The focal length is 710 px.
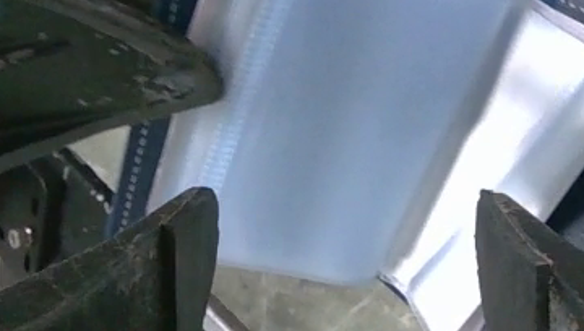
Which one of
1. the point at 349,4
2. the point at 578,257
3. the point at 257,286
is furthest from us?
the point at 257,286

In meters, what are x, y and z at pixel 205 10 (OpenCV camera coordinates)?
(-0.019, -0.035, 0.159)

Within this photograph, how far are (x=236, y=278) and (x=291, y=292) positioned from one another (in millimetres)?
31

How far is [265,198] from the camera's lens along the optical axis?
181 mm

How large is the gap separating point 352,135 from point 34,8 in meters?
0.076

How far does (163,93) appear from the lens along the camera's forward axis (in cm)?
16.6

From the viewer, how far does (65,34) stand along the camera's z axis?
0.154m

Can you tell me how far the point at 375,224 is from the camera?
191 millimetres

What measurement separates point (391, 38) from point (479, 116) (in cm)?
3.3

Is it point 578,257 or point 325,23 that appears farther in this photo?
point 325,23

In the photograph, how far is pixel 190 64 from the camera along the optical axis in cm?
16.2

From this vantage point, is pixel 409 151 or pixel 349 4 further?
pixel 409 151

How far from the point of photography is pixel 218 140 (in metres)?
0.174

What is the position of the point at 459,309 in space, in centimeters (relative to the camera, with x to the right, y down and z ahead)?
(4.5, 3.8, 18.8)

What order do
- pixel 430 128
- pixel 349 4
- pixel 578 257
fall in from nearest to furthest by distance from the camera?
pixel 578 257 < pixel 349 4 < pixel 430 128

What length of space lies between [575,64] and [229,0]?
0.265 ft

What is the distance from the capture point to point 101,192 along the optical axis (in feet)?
1.123

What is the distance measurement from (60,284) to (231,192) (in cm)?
8.2

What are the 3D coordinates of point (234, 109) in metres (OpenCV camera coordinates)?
(-0.013, -0.013, 0.168)

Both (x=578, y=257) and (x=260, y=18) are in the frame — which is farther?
(x=260, y=18)

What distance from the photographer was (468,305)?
186 millimetres

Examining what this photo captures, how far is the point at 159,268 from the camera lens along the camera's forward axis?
4.55 inches

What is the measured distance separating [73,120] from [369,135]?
2.73 inches
